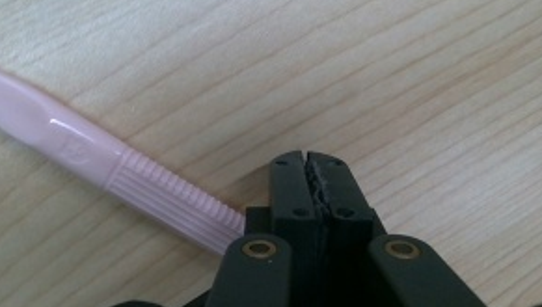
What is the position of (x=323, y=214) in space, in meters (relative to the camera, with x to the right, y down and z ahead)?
(0.010, 0.012, 0.080)

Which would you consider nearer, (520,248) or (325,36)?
(325,36)

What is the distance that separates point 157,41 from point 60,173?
0.04 metres

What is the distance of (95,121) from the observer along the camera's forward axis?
97mm

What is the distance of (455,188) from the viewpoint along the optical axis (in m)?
0.12

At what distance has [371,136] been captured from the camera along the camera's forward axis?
11.3cm

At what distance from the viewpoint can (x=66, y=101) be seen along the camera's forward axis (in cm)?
9.5

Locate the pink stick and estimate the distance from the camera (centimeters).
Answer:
(82, 153), 9.7 centimeters

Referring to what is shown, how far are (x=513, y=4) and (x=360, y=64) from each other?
0.05 meters

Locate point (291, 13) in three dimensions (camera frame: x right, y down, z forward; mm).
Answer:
(5, -35, 104)

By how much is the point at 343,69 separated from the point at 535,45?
59 millimetres

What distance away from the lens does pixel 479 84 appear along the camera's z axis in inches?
4.63

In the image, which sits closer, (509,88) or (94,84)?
(94,84)

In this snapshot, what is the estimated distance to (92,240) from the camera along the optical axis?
100mm

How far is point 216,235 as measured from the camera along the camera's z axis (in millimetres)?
105

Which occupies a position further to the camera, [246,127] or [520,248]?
[520,248]

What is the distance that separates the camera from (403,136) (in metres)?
0.12

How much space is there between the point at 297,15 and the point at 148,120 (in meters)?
0.04
